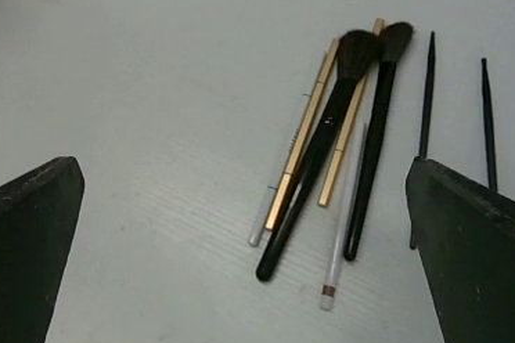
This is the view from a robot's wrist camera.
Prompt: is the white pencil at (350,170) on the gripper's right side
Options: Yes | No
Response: Yes

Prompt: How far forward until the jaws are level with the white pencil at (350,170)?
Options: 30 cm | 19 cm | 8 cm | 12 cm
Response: 12 cm

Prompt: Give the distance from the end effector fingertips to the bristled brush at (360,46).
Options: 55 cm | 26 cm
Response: 26 cm

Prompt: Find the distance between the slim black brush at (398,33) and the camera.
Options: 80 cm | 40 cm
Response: 40 cm

